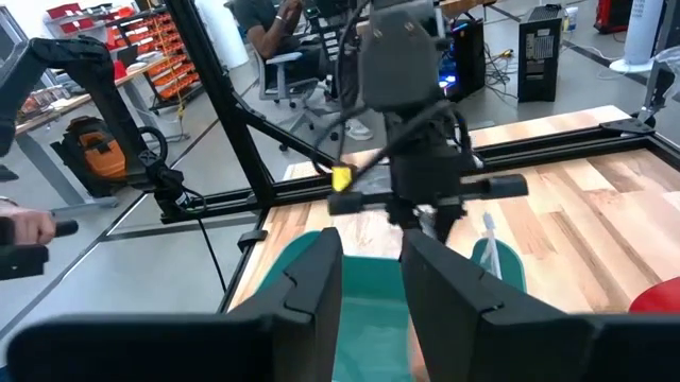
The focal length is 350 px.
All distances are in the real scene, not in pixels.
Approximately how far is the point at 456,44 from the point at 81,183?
11.299 feet

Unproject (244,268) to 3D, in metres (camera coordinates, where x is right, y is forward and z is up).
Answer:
(-0.167, 0.618, -0.142)

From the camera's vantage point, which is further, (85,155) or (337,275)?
(85,155)

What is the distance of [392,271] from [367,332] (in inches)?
3.35

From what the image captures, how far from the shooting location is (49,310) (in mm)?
1976

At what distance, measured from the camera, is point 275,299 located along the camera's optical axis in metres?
0.06

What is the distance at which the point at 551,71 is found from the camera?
238.1cm

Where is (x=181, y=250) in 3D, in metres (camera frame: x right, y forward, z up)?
(-0.989, 2.163, -0.384)

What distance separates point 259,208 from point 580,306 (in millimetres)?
598

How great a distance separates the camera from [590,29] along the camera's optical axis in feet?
11.27

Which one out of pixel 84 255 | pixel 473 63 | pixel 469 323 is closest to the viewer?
pixel 469 323

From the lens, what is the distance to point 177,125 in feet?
12.85

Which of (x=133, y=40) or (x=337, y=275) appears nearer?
(x=337, y=275)

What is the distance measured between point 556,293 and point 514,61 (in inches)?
135.96

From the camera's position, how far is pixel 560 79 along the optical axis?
8.834 ft

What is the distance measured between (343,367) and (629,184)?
1.724 feet

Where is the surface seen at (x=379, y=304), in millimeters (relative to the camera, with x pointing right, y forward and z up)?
(58, 468, -156)

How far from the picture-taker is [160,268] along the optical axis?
205.5 centimetres

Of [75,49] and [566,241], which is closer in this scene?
[566,241]

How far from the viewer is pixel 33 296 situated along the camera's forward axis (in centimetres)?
212.7

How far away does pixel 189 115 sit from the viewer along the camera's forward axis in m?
4.42

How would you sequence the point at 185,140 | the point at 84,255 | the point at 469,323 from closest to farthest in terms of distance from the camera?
1. the point at 469,323
2. the point at 84,255
3. the point at 185,140

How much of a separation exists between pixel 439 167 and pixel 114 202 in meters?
3.52
